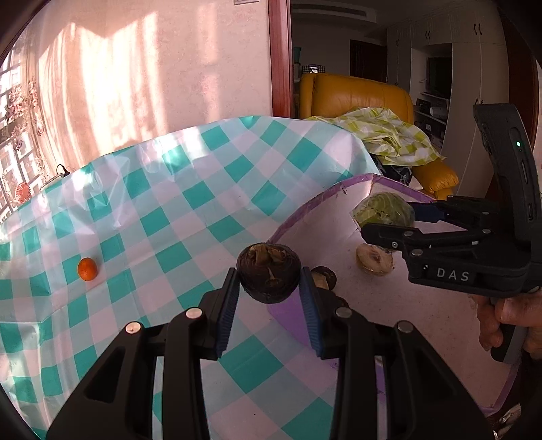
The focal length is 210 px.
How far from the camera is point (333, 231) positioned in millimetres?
314

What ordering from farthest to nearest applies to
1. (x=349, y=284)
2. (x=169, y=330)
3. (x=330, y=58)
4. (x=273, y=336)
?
(x=330, y=58), (x=349, y=284), (x=273, y=336), (x=169, y=330)

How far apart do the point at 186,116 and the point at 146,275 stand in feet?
2.17

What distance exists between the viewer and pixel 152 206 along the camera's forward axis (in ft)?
1.33

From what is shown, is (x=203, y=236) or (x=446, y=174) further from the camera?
(x=446, y=174)

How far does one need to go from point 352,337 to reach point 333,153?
13.61 inches

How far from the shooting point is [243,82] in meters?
0.60

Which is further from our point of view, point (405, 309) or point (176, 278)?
point (176, 278)

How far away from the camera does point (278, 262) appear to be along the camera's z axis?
0.12m

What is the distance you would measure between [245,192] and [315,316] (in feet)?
1.26

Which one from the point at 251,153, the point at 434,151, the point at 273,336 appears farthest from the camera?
the point at 434,151

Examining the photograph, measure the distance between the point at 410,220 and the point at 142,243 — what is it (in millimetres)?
427

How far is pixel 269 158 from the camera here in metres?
0.43

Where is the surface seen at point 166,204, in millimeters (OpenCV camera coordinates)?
(-224, -39, 413)

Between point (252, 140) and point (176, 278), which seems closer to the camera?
point (176, 278)

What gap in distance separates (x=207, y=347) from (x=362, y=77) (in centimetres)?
482.5

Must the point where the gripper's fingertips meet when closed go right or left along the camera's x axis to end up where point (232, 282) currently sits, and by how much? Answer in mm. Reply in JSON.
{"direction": "left", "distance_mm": 19}

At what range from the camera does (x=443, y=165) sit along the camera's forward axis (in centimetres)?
77.8

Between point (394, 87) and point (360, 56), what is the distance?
133.05 inches

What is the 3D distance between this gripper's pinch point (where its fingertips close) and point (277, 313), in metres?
0.13

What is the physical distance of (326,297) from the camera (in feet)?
0.30

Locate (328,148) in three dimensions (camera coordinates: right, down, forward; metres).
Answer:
(0.105, -0.134, 0.353)

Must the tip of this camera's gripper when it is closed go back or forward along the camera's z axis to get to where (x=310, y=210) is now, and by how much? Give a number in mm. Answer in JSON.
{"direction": "forward", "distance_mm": 116}

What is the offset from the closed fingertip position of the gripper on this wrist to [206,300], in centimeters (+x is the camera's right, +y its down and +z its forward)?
(-3.0, 0.2, -4.0)

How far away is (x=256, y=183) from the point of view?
0.43 metres

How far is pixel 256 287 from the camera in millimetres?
113

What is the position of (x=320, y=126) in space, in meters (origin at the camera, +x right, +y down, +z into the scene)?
(0.097, -0.185, 0.366)
